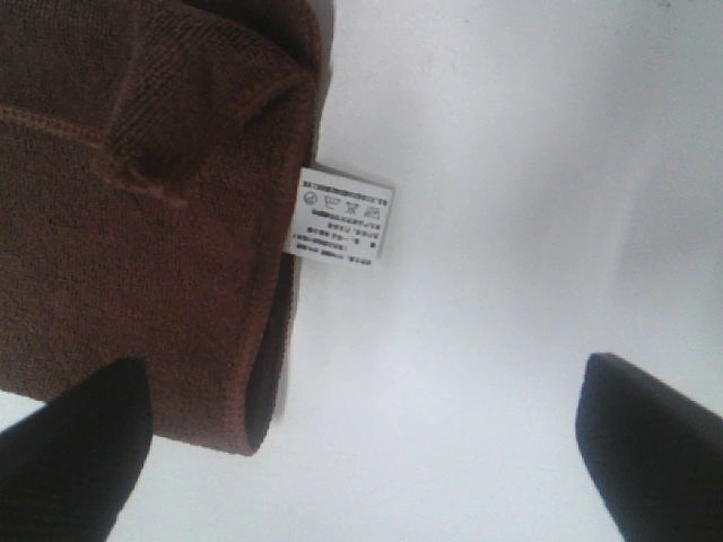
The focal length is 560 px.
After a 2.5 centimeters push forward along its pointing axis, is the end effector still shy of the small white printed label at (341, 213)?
Yes.

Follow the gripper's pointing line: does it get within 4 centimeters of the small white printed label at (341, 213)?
Yes.

